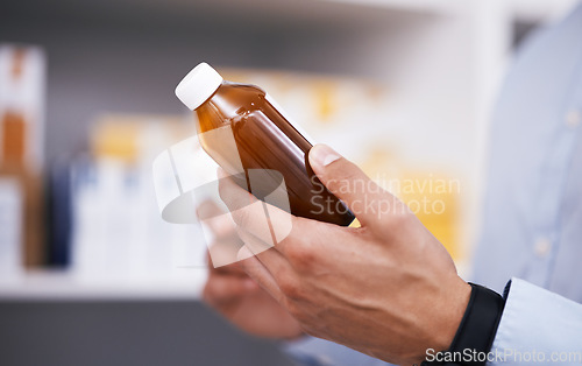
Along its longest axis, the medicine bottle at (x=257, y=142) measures 130 mm.
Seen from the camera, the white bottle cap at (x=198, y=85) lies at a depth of 492 mm.
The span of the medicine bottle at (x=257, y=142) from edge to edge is 48 mm.
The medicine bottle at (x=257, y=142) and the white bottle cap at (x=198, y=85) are 51 mm apart.
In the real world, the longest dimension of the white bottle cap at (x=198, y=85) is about 28 mm.
